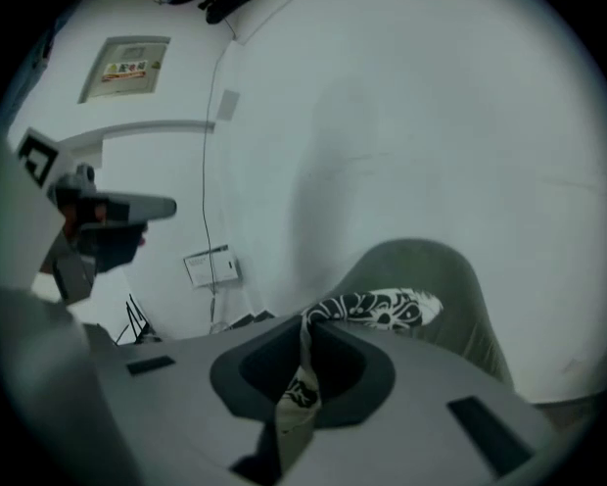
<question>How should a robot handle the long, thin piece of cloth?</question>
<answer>It should grasp the cloth firmly near one end and lift it slowly so that it does not snag or bunch up.</answer>
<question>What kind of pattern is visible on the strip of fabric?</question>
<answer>The fabric strip bears a black and white pattern that includes a flower-like motif.</answer>
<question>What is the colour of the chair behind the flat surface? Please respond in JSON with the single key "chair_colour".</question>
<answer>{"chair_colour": "green"}</answer>
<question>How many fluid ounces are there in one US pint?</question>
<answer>There are 16 US fluid ounces in one US pint.</answer>
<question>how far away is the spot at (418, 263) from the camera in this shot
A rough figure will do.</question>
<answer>~30 cm</answer>
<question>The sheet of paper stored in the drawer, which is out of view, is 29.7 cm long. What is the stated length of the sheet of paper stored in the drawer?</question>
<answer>29.7 cm</answer>
